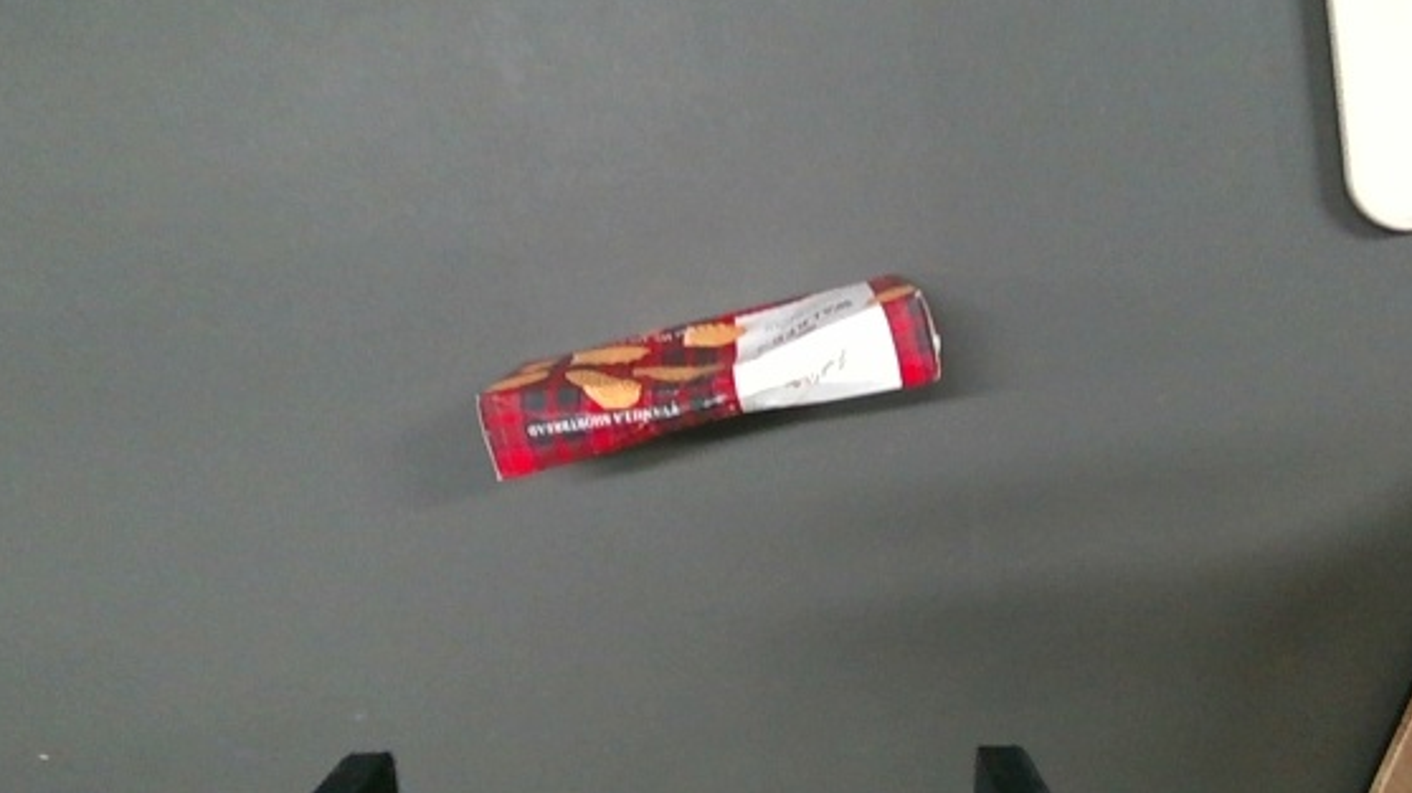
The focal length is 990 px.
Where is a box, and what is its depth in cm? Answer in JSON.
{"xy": [708, 373], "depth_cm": 45.0}
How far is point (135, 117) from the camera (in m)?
0.529
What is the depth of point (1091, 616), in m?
0.568
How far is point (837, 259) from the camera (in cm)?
53.3
